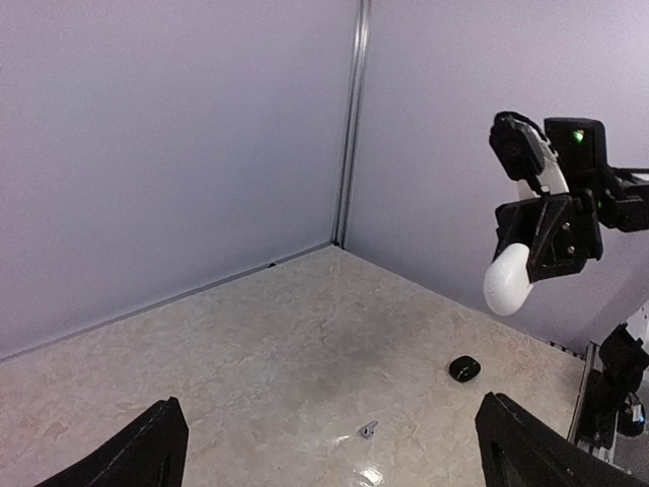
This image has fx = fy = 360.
**What depth would a depth sensor at the camera report for the spot at (608, 427)?
A) 40 centimeters
B) 81 centimeters
C) 57 centimeters**
A) 40 centimeters

**camera to the spot at (69, 284) distance pls
A) 52 centimeters
B) 207 centimeters
C) 103 centimeters**
A) 52 centimeters

**Along the viewing direction, how far away is the spot at (20, 158)?
A) 39 centimeters
B) 60 centimeters**
A) 39 centimeters

**Which has the larger depth value, the spot at (287, 27) or the spot at (363, 160)?
A) the spot at (287, 27)
B) the spot at (363, 160)**
B) the spot at (363, 160)

